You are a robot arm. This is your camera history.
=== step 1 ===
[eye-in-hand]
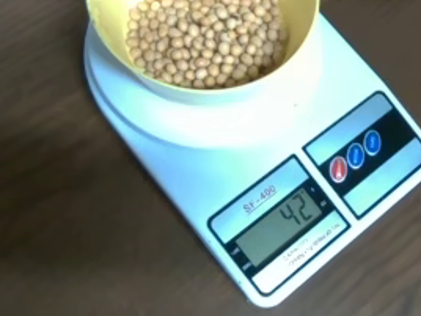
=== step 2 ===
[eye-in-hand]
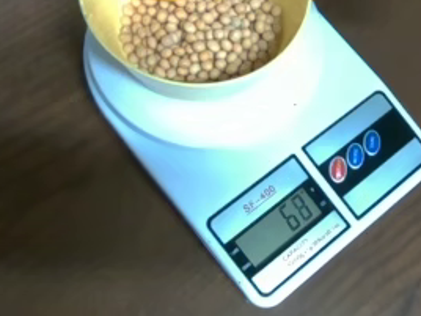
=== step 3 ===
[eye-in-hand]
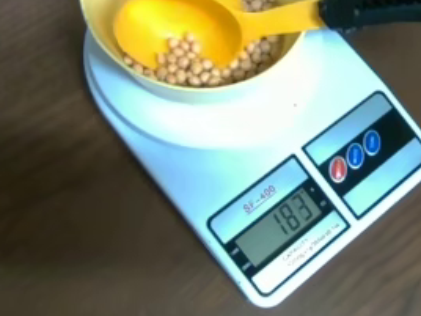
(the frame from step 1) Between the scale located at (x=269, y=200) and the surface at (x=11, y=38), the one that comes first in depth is the scale located at (x=269, y=200).
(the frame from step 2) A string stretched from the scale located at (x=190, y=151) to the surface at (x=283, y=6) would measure 9.9 cm.
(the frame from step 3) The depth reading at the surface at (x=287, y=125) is 30.3 cm.
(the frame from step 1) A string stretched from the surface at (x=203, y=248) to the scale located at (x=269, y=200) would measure 4.9 cm.
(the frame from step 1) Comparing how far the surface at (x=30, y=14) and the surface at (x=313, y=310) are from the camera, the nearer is the surface at (x=313, y=310).
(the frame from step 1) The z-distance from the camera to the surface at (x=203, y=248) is 30.4 cm.
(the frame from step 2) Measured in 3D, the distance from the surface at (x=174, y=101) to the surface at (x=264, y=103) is 5.0 cm.
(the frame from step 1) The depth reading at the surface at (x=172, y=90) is 25.5 cm.
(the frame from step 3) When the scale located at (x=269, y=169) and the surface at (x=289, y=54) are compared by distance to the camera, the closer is the surface at (x=289, y=54).
